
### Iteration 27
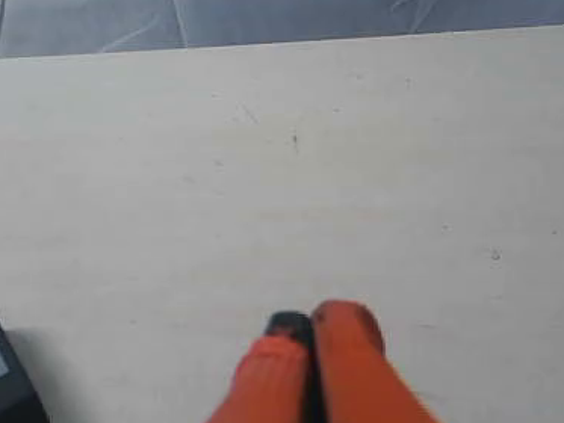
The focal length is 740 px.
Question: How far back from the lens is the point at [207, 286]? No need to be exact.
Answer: 42 cm


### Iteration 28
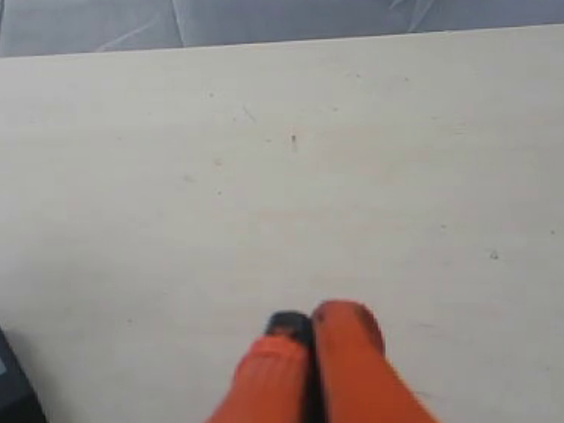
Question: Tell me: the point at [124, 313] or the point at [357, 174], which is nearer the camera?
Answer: The point at [124, 313]

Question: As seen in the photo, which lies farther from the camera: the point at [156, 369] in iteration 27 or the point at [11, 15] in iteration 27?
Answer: The point at [11, 15] in iteration 27


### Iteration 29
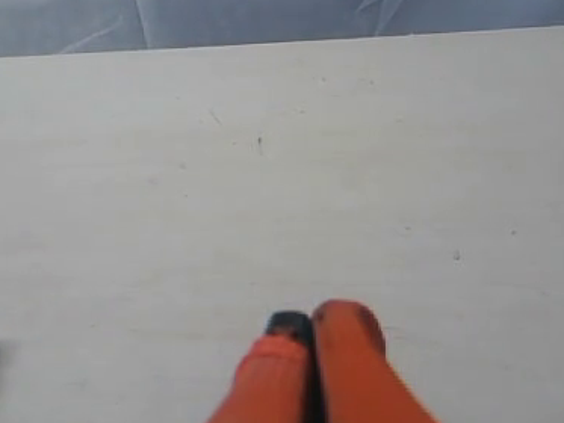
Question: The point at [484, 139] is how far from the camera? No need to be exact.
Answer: 51 cm

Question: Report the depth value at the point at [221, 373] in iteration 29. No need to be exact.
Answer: 36 cm

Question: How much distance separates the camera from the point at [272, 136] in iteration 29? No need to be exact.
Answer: 55 cm

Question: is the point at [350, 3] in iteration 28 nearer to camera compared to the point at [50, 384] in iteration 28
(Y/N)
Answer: N

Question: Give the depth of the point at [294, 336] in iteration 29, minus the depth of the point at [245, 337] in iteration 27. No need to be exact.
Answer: -28 cm

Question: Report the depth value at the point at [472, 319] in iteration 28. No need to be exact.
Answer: 37 cm

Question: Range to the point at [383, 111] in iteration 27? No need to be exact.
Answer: 56 cm

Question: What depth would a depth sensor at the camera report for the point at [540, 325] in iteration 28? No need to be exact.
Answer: 36 cm

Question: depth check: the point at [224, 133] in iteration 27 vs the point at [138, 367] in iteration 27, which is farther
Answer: The point at [224, 133] in iteration 27

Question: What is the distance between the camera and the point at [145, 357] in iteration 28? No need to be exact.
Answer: 38 cm

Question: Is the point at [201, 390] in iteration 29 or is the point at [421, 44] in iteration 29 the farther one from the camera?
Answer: The point at [421, 44] in iteration 29

